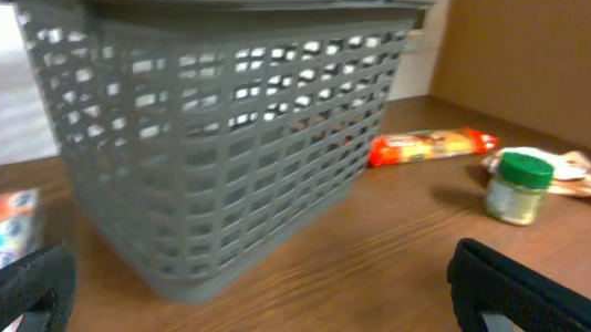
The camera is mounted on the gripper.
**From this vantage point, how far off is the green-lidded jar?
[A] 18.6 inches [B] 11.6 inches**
[A]

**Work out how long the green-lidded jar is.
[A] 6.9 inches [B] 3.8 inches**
[B]

